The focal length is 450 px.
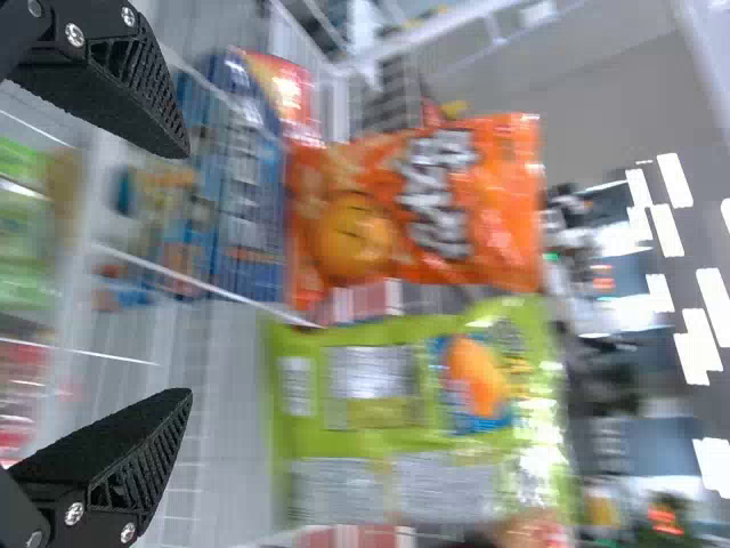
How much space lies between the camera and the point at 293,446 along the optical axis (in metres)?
0.313

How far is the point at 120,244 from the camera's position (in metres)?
0.427

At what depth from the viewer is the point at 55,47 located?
0.094 meters

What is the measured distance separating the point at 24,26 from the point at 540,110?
2063 millimetres

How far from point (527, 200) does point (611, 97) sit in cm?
178.3

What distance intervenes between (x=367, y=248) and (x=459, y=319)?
0.095 metres

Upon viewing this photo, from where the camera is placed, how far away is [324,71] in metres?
0.549

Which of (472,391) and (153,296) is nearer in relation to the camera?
(472,391)

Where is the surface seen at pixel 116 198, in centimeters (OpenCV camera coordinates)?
(-24.7, -7.2, 43.6)

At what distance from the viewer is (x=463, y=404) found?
305 millimetres

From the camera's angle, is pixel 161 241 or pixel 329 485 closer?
pixel 329 485

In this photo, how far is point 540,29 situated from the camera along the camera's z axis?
162.4cm

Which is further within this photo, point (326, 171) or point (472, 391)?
point (326, 171)

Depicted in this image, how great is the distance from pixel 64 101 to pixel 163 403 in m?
0.091

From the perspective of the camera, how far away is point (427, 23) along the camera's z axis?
1.655 feet

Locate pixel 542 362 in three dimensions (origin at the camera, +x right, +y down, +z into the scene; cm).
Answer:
(12.5, 6.6, 32.5)

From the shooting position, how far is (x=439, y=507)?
29.6cm

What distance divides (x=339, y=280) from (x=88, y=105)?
0.881 feet

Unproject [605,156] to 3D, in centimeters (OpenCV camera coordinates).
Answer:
(109.9, -53.7, 208.9)

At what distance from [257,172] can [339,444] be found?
0.270 meters

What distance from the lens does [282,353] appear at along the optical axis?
0.326 m
